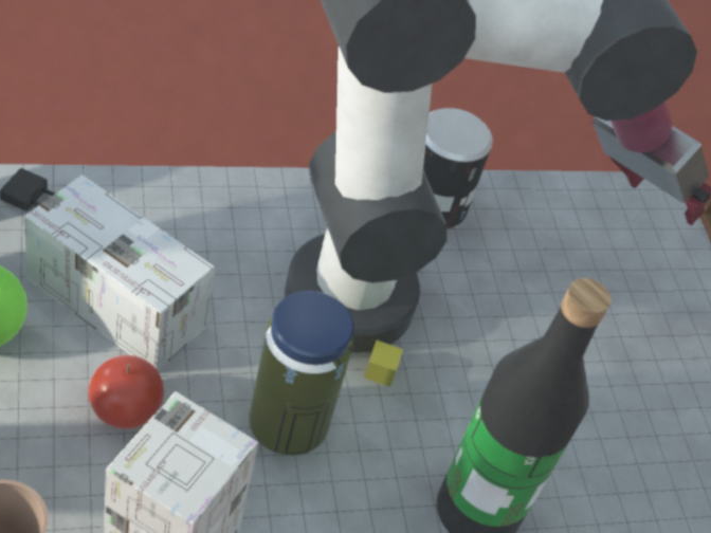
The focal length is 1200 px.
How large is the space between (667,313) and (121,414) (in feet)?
1.866

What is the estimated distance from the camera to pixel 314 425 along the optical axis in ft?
3.299

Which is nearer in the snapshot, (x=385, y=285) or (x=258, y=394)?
(x=258, y=394)

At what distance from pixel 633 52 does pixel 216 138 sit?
1.399 metres

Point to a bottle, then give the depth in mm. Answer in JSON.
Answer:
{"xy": [524, 421], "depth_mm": 874}

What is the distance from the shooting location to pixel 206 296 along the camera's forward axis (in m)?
1.070

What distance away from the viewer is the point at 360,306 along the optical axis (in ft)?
3.636

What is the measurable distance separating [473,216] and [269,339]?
1.265 ft

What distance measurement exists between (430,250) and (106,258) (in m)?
0.278

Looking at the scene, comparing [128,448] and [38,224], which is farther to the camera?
[38,224]

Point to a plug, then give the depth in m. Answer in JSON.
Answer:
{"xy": [24, 189], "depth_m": 1.161}

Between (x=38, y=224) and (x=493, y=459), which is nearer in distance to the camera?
(x=493, y=459)

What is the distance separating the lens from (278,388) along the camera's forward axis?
967mm

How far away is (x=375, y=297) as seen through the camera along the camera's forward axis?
1.105 metres

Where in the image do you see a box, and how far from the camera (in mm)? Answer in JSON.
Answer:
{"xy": [117, 271], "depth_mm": 1024}

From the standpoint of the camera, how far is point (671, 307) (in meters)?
1.233

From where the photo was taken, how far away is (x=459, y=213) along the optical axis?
4.031 feet

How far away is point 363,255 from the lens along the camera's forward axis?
40.22 inches

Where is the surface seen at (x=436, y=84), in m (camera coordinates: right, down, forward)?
(0.164, -0.369, 2.421)

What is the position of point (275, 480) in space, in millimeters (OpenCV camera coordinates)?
(-68, 182, 1023)

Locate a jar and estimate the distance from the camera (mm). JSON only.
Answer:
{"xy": [301, 372], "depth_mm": 941}
